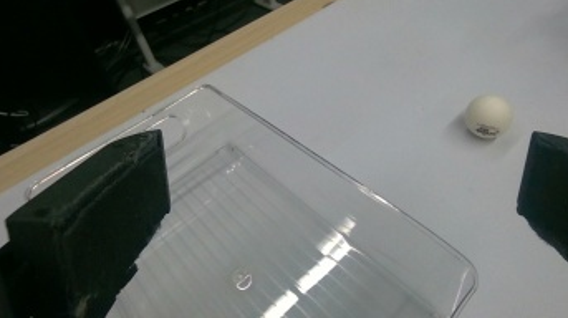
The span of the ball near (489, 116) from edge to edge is 4.0 centimetres.
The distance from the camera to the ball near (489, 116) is 31.1 centimetres.
